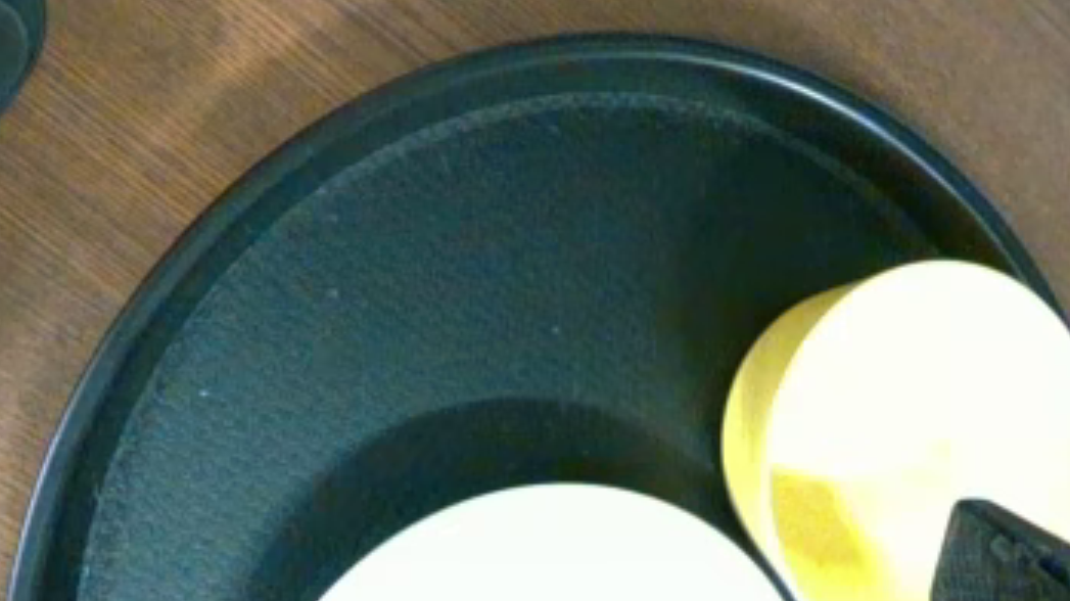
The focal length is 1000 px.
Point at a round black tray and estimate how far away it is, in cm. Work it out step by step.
Location: (455, 311)
Edge pixels: (24, 540), (936, 155)
Apparent size = √((936 - 24)² + (540 - 155)²) = 990 px
Physical size ≈ 30.1 cm
Depth = focal length × physical size / apparent size = 1000 × 30.1 / 990 = 30.4 cm
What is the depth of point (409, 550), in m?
0.291
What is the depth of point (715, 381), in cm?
32.9
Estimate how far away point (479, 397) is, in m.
0.308
